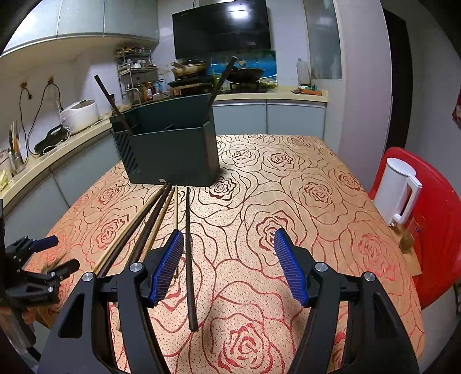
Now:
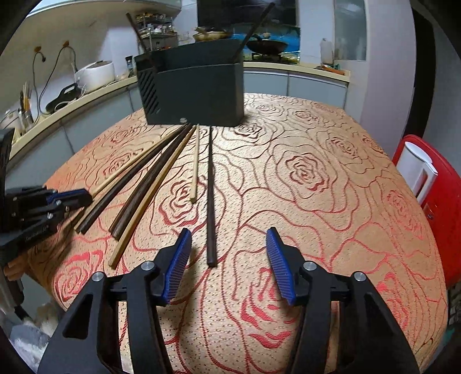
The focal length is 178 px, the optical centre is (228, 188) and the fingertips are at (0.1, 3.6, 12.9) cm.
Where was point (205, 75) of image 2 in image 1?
[177, 139]
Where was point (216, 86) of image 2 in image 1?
[188, 149]
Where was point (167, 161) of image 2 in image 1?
[151, 232]
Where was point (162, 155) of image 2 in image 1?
[146, 225]
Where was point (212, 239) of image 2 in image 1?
[192, 309]
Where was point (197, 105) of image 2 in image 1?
[173, 166]
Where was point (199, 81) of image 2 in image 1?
[172, 145]
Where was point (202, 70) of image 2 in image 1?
[173, 134]
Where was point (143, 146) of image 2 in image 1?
[128, 211]
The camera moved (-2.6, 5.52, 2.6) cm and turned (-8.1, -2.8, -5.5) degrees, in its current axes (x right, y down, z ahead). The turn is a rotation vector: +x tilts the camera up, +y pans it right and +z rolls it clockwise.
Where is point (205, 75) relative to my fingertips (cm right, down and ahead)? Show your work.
In image 1: (177, 139)
Lens distortion: too large to triangulate
Depth ≈ 24.5 cm
Right of the camera ≈ -3.8 cm
Down from the camera ≈ -18.5 cm
From the fingertips = (right, down, depth) - fingertips = (-3.8, -18.5, 24.5) - (0.1, 3.6, 12.9) = (-3.9, -22.1, 11.6) cm
Between the fingers? no
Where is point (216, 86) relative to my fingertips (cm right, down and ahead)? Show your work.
In image 1: (188, 149)
Lens distortion: too large to triangulate
Depth ≈ 25.5 cm
Right of the camera ≈ -2.0 cm
Down from the camera ≈ -16.8 cm
From the fingertips = (right, down, depth) - fingertips = (-2.0, -16.8, 25.5) - (0.1, 3.6, 12.9) = (-2.1, -20.4, 12.6) cm
Between the fingers? no
